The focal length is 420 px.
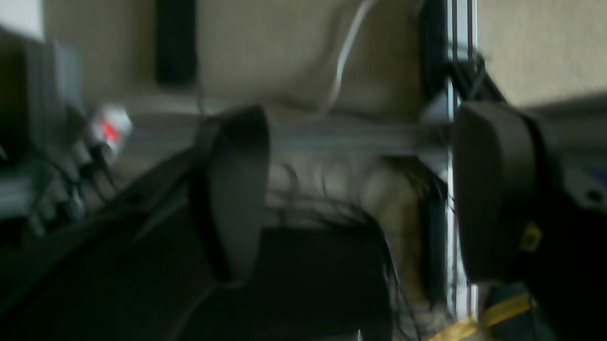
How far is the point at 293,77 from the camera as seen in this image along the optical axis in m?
0.496

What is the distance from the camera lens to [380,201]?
18.62 inches

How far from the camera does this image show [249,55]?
0.503 metres

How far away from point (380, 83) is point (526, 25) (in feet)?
0.597

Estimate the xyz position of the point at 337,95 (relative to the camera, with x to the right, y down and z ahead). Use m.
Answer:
(0.041, -0.087, 0.487)

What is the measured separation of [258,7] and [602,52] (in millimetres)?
403

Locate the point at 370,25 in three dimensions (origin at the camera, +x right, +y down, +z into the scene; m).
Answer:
(0.078, -0.168, 0.474)

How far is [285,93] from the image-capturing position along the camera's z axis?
49.9 cm

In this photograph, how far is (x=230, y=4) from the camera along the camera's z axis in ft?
1.648

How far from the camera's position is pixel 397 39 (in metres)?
0.469

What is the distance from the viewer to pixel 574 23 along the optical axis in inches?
17.15

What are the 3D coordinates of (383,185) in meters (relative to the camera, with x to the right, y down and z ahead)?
(0.092, 0.017, 0.470)

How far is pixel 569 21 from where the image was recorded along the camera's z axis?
436mm

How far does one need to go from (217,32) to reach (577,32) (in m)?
0.418

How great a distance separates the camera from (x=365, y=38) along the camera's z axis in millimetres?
476
